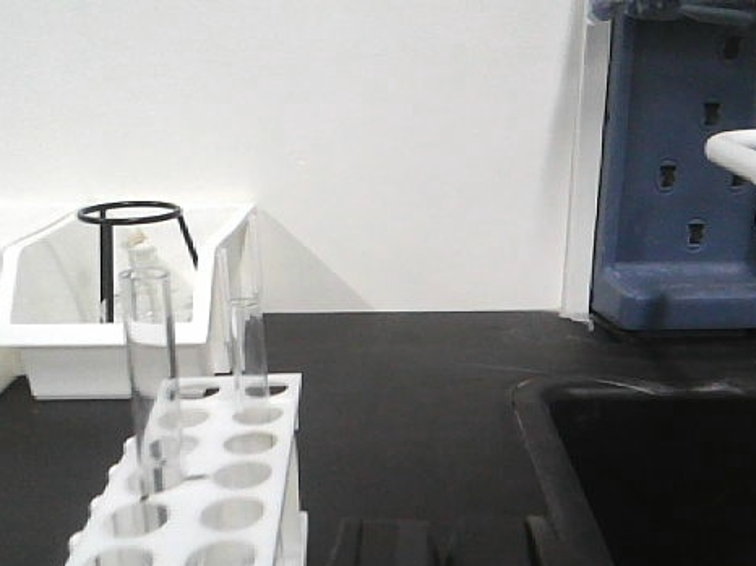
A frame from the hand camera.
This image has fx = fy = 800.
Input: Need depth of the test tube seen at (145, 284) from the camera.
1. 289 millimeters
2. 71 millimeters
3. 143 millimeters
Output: 1.
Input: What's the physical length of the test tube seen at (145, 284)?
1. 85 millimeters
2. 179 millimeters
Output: 1.
